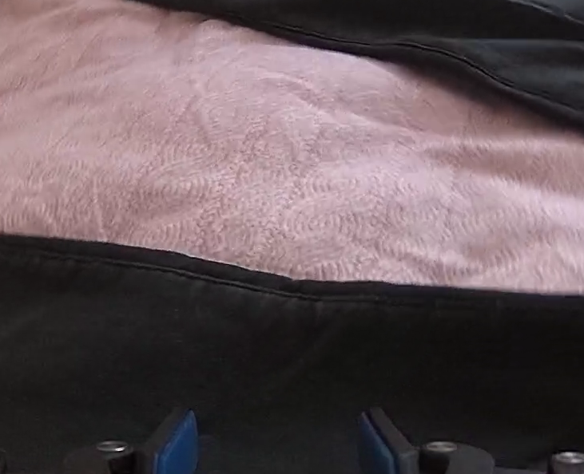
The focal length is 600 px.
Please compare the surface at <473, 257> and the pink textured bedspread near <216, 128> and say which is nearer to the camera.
surface at <473, 257>
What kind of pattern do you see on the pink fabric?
Embossed curved, swirling lines
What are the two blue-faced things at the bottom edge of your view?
They are the fingers of my own gripper.
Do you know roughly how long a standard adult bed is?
A standard adult bed is roughly two metres long.
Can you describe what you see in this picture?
Dark fabric that looks like clothing lies across a soft pink textured cover, with my gripper's two blue-padded fingers at the bottom edge.
